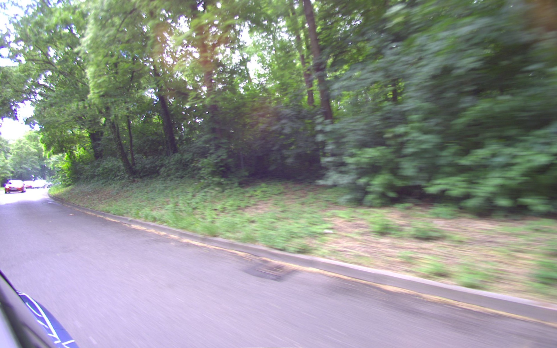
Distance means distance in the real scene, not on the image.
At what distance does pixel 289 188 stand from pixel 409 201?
464 centimetres

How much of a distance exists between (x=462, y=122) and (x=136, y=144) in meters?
23.0

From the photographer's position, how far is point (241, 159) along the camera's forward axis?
13787mm

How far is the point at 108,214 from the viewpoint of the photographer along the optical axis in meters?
10.5

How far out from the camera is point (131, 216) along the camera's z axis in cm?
945

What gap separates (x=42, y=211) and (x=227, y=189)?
9382 millimetres

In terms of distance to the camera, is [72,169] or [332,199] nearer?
[332,199]

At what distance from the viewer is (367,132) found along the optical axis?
262 inches

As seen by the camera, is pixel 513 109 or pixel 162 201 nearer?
pixel 513 109

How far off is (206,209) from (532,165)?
7.76 meters

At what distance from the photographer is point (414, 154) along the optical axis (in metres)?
6.78

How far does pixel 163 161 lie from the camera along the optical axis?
1911cm

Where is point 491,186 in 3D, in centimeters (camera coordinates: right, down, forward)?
(372, 22, 494)

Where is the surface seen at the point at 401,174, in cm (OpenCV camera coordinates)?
(284, 3, 647)

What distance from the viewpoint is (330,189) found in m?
8.86

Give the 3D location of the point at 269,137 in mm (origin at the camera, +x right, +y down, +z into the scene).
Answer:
(-223, -1506, 12672)

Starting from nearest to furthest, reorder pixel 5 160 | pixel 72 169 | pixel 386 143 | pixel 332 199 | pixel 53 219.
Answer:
pixel 386 143
pixel 332 199
pixel 53 219
pixel 72 169
pixel 5 160

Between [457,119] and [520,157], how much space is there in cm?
163

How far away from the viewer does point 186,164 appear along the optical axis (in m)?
15.7

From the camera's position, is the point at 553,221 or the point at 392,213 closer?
the point at 553,221

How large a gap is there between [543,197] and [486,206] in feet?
2.52

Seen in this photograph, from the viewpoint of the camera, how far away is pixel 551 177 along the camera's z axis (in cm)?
455

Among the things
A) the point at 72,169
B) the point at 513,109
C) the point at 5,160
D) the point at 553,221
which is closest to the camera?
the point at 553,221
